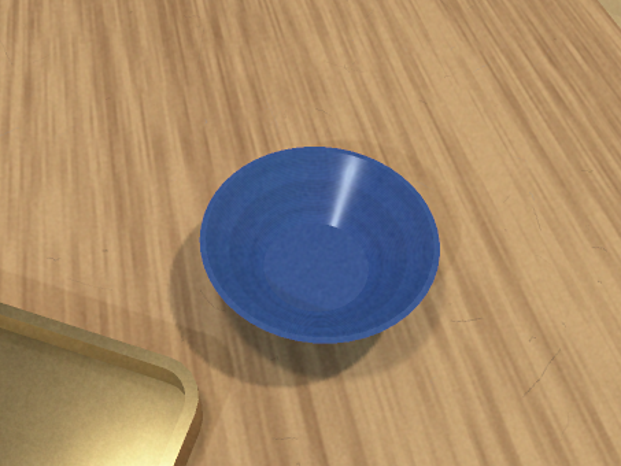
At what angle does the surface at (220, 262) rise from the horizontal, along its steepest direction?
47°.
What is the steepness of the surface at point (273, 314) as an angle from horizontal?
45°.
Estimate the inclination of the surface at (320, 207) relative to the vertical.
47°.
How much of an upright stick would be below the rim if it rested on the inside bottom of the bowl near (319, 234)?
0.023 m.
